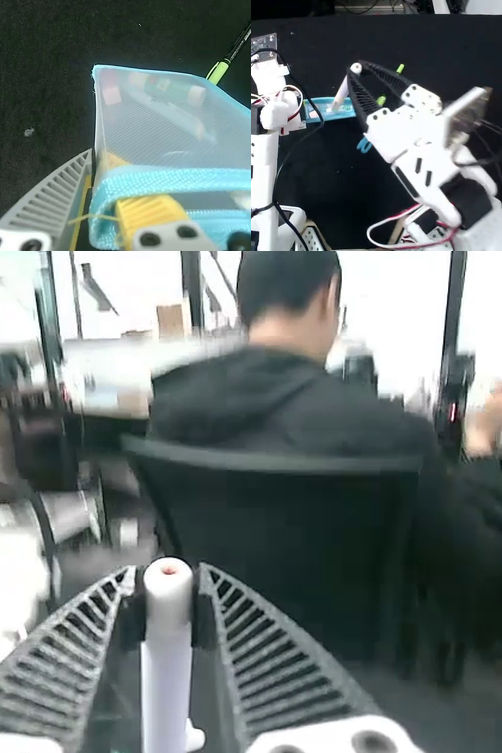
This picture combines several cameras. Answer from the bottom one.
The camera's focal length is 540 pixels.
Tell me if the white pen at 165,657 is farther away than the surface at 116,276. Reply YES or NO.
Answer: NO
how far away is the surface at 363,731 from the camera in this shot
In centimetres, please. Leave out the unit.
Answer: 8.0
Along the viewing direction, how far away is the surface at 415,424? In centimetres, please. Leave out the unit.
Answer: 63.0
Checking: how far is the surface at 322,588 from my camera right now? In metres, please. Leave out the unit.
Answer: 0.719
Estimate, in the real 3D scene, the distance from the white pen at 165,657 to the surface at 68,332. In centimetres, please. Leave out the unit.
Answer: 284.5
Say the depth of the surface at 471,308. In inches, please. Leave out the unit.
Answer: 61.3
